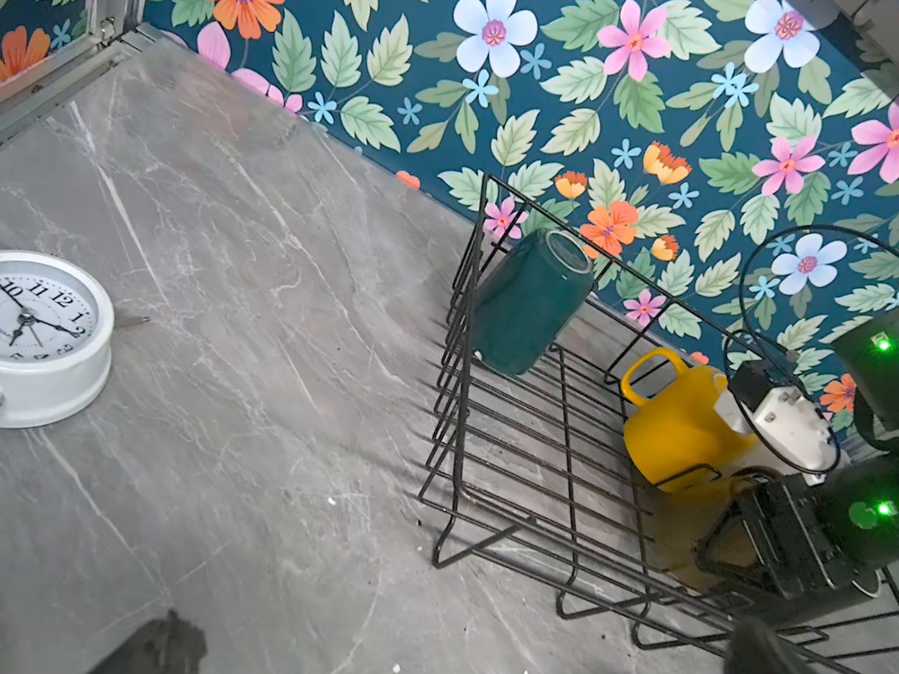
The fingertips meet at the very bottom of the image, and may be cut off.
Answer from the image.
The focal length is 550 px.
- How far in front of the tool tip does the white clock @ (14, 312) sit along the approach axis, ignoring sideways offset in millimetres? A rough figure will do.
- I'd say 213 millimeters.
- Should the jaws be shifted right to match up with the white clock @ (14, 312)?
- No
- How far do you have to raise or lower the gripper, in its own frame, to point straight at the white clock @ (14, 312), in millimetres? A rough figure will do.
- It's 34 millimeters down in the gripper's frame.
